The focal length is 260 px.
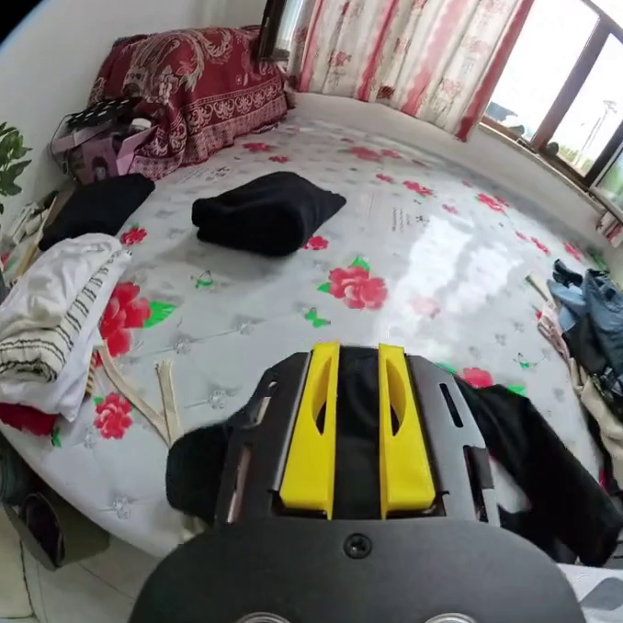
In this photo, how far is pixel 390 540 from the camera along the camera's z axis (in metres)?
0.039

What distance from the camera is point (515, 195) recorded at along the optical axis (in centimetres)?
130.3

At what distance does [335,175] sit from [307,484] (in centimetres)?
105.5

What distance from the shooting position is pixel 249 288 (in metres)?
0.508

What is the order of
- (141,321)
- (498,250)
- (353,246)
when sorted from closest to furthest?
(141,321) < (353,246) < (498,250)

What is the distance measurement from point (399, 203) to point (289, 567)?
0.987 m

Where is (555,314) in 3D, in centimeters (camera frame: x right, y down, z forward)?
(78.3, -1.8, 59.3)

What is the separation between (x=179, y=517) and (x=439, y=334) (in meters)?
0.554

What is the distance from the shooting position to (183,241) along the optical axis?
1.909 feet

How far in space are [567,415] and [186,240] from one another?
1.018 metres

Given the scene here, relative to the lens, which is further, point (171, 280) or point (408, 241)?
point (408, 241)

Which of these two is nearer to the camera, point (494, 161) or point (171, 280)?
point (171, 280)

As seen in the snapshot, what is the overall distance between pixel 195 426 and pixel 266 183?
536 mm

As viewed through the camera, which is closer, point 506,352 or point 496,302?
point 506,352

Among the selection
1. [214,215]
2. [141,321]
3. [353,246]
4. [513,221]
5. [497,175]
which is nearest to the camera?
[141,321]

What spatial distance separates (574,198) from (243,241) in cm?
212.1

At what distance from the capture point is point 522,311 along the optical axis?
589 millimetres

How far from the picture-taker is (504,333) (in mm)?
521

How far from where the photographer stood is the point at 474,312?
21.69 inches

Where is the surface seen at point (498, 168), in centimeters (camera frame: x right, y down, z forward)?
(114.4, -98.9, 125.8)

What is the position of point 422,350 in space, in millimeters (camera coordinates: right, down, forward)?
(211, 72, 460)

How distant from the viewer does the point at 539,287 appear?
0.687m

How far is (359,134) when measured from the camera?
54.48 inches
